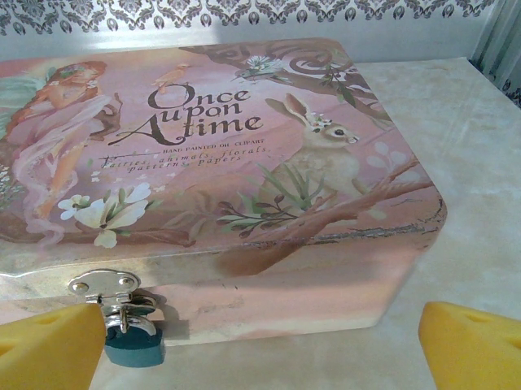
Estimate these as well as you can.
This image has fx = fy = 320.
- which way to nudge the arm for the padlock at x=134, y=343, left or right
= left
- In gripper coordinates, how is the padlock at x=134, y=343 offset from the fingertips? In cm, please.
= left by 5.3; down by 3.9; forward by 2.4
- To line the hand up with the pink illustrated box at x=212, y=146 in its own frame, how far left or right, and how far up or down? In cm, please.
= left by 2.2; up by 3.0
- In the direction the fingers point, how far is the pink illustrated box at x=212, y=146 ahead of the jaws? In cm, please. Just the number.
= 7.2
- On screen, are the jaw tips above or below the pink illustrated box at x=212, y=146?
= below
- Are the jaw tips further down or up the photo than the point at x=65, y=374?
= up
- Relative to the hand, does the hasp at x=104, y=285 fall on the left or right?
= left
